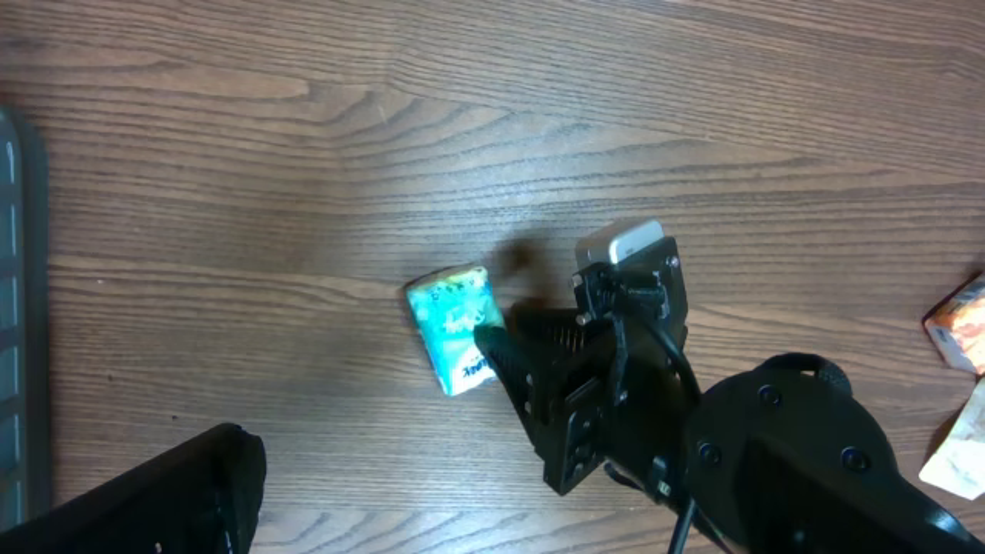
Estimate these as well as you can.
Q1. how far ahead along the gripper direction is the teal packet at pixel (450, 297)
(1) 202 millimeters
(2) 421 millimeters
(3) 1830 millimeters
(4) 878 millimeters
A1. 1

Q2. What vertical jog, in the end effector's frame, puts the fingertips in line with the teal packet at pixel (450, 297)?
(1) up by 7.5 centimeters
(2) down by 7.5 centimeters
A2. 2

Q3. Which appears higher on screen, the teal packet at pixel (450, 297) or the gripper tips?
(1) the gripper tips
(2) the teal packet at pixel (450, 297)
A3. 2

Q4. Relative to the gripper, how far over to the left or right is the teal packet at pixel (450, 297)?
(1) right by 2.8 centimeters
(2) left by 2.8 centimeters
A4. 2

